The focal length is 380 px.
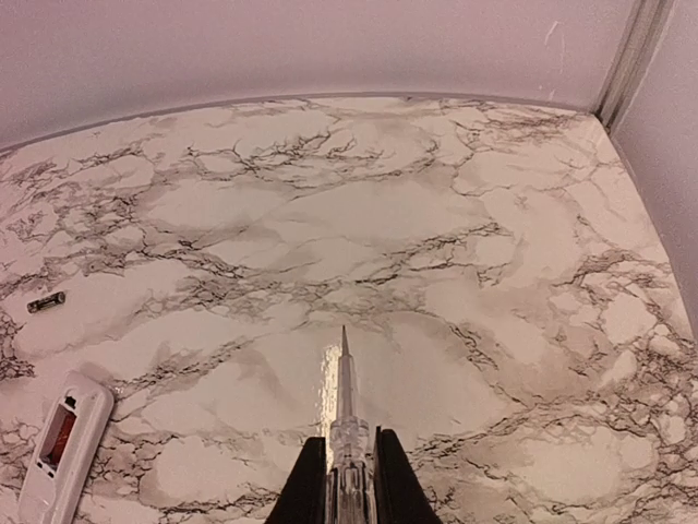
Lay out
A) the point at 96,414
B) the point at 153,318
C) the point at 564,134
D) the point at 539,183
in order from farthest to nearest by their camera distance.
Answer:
the point at 564,134
the point at 539,183
the point at 153,318
the point at 96,414

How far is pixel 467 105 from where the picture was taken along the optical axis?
36.9cm

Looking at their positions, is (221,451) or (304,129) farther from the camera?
(304,129)

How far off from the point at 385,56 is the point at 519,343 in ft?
1.054

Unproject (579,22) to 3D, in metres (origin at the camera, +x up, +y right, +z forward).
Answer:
(0.261, 0.264, 0.299)

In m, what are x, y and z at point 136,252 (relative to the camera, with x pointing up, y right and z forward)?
(0.006, -0.175, 0.291)

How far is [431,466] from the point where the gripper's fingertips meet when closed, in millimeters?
135

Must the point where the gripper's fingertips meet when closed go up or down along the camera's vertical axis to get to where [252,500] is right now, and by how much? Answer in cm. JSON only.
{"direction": "down", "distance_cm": 9.3}

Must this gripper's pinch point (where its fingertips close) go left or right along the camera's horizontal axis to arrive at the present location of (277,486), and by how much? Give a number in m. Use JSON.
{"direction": "left", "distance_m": 0.040}

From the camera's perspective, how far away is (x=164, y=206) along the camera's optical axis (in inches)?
12.45

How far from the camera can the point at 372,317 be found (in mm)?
250

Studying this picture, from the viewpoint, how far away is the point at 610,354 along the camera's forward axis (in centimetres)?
22.0

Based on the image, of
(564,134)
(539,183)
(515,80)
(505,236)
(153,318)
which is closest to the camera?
(153,318)

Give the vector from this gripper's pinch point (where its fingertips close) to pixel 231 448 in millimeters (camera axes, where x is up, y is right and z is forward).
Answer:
(-66, -70, 114)

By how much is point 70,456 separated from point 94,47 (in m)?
0.437

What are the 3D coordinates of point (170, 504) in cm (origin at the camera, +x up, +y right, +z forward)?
(-15.5, -10.8, 18.7)

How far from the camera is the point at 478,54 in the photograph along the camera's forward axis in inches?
14.06

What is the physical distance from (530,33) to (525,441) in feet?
1.289

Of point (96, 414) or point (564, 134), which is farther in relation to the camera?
point (564, 134)

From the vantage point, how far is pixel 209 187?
1.065 ft

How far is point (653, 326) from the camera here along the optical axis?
0.226 m

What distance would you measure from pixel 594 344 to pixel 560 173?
0.560 feet

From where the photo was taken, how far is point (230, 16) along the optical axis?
1.084ft

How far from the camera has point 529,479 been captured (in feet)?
0.605

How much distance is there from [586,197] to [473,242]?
13.6cm

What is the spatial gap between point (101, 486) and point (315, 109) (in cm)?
38.9

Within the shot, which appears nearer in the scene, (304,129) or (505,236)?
(505,236)
